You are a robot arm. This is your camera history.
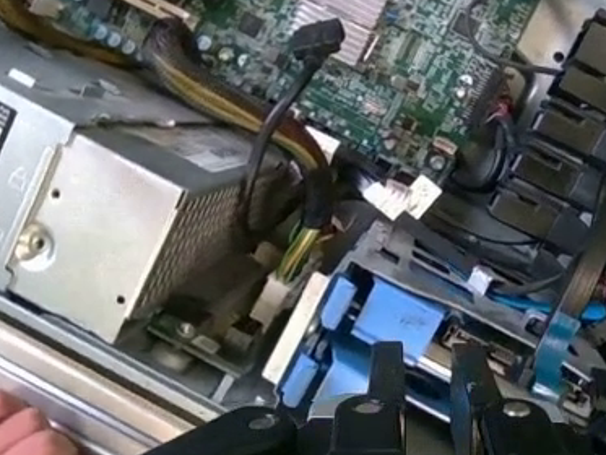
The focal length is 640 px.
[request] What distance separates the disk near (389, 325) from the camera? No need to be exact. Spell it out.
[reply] twenty-two centimetres
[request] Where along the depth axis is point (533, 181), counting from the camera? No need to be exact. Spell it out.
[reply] twenty-seven centimetres
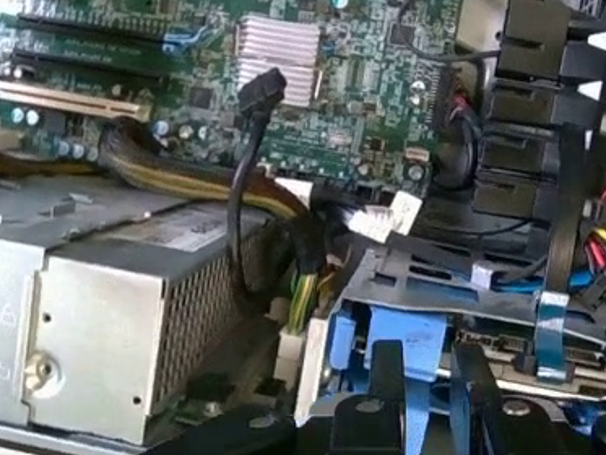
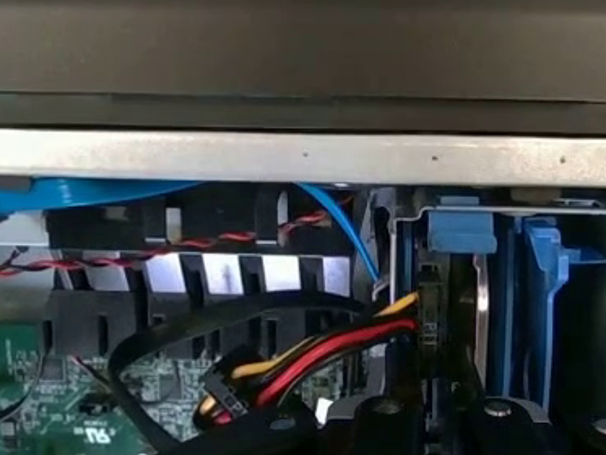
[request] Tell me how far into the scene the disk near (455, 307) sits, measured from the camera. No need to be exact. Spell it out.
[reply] sixteen centimetres
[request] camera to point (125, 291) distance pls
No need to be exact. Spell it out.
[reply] twenty-four centimetres
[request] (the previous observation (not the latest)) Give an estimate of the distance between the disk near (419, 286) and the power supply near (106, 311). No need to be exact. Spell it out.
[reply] twelve centimetres
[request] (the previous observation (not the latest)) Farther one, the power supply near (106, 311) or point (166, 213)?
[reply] point (166, 213)
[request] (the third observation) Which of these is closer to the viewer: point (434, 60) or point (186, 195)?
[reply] point (434, 60)
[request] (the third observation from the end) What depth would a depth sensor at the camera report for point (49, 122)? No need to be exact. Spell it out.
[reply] twenty-three centimetres
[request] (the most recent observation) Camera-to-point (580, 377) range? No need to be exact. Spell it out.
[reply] twenty-one centimetres
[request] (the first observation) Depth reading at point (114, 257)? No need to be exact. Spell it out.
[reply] twenty-three centimetres
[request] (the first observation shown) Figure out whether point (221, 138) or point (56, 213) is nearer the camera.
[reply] point (56, 213)
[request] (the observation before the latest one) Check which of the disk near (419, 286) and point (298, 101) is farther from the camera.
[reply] point (298, 101)
